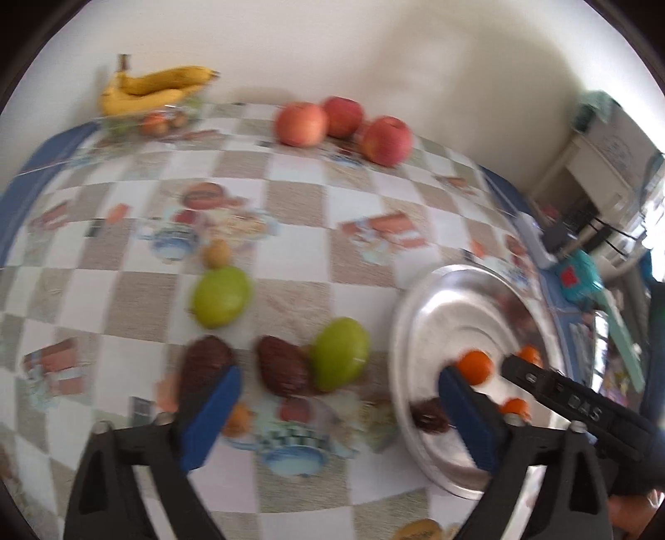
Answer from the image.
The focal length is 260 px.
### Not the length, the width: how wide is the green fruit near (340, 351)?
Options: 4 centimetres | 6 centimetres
4 centimetres

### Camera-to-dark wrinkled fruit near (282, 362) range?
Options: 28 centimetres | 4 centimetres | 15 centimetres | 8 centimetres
15 centimetres

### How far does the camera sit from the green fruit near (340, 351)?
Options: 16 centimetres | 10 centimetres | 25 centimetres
16 centimetres

